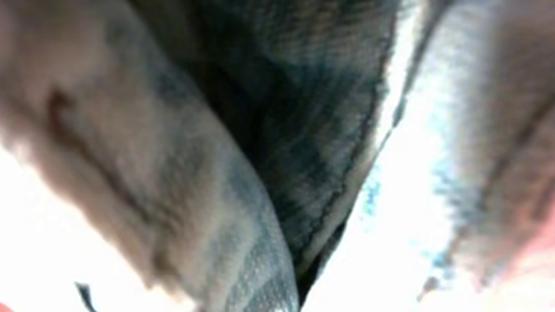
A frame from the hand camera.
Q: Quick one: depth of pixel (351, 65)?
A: It's roughly 5.4 inches from the lens.
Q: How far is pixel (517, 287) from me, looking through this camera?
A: 4.9 inches from the camera.
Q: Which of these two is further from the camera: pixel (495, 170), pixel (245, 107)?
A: I think pixel (245, 107).
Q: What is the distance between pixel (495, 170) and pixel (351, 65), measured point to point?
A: About 2.1 inches, straight-line.
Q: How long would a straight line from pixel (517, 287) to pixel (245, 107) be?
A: Around 4.2 inches.
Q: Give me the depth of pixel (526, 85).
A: Roughly 4.4 inches from the viewpoint.
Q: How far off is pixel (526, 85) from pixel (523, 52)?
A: That's roughly 0.3 inches.
